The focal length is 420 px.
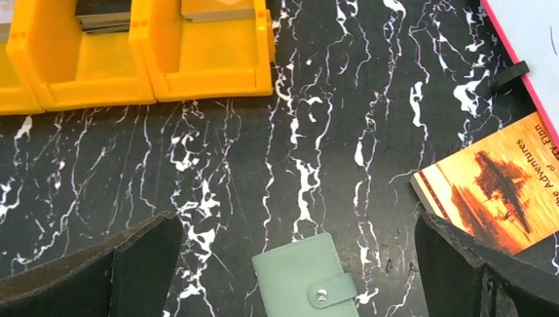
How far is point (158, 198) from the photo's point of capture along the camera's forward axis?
1.448 feet

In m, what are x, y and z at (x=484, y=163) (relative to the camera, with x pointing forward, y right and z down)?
(0.382, 0.194, 0.005)

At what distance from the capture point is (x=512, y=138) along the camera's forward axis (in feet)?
1.267

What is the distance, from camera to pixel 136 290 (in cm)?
11.4

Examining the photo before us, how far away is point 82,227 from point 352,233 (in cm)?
27.2

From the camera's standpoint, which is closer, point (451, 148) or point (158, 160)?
point (451, 148)

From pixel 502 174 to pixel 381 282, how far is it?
0.152 m

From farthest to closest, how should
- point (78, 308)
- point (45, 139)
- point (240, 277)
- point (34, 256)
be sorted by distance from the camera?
1. point (45, 139)
2. point (34, 256)
3. point (240, 277)
4. point (78, 308)

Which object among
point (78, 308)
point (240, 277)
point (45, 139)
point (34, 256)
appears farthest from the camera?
point (45, 139)

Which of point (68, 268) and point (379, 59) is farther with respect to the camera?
point (379, 59)

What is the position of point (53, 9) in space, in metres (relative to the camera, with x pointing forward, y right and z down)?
(0.474, -0.239, -0.158)

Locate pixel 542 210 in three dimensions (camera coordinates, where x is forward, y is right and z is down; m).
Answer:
(0.361, 0.240, 0.047)

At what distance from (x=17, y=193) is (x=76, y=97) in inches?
4.80

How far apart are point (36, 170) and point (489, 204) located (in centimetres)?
46.3

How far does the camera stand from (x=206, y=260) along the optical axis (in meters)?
0.412

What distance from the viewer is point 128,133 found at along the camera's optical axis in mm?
473

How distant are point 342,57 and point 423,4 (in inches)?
4.53

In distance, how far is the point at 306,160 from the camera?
0.432 meters

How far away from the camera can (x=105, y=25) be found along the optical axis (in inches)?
20.04

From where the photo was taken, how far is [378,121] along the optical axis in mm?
435

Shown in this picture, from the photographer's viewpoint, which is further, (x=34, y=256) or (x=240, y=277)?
(x=34, y=256)

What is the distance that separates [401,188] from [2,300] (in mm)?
373

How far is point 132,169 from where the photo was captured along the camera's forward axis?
45.7cm
